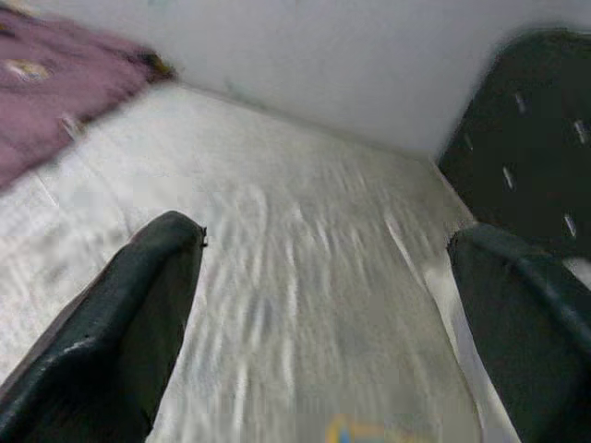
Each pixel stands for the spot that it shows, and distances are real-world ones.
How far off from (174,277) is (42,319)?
49.2 centimetres

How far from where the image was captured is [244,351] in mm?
514

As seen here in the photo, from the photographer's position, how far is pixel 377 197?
3.471 feet

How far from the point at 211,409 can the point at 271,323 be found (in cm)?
15.8

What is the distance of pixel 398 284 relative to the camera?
756mm

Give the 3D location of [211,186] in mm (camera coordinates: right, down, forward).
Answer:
(-188, -70, 836)

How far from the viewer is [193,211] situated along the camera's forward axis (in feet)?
2.43

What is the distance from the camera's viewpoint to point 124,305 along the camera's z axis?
0.198 ft

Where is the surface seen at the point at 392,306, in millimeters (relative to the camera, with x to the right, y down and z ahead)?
(175, 162, 693)

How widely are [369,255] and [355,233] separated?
72 millimetres

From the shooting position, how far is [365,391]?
0.52 m

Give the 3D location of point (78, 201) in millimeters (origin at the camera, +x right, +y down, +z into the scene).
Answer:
(-382, -30, 660)

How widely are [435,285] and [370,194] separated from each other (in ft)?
1.28

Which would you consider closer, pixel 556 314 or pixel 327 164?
pixel 556 314

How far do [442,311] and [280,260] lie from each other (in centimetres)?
30.8

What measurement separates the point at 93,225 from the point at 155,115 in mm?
527

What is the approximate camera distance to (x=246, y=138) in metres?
1.12

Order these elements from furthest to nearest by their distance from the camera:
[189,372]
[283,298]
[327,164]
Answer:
[327,164] → [283,298] → [189,372]

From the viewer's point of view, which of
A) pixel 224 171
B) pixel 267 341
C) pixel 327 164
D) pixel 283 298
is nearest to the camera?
pixel 267 341

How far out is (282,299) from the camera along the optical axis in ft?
2.03

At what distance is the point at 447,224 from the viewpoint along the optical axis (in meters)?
1.06

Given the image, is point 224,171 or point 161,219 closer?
point 161,219
